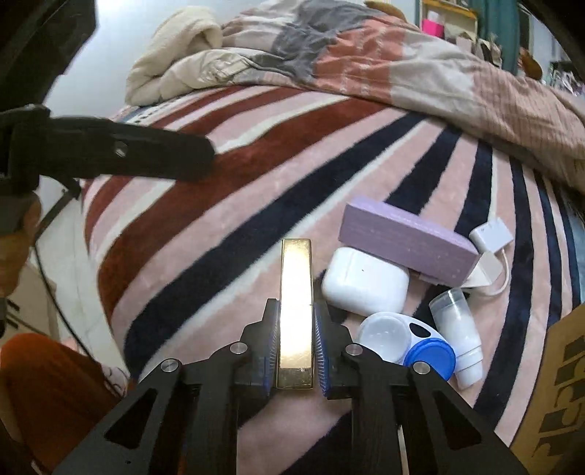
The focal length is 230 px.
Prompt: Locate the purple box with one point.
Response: column 406, row 238

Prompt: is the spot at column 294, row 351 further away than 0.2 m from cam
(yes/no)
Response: No.

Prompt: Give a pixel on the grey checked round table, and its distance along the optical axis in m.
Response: The camera can't see the grey checked round table from here.

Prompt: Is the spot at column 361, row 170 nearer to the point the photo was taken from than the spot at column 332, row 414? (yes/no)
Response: No.

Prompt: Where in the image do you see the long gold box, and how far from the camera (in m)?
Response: column 296, row 292, 0.118 m

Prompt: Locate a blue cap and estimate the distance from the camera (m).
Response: column 434, row 355, 0.089 m

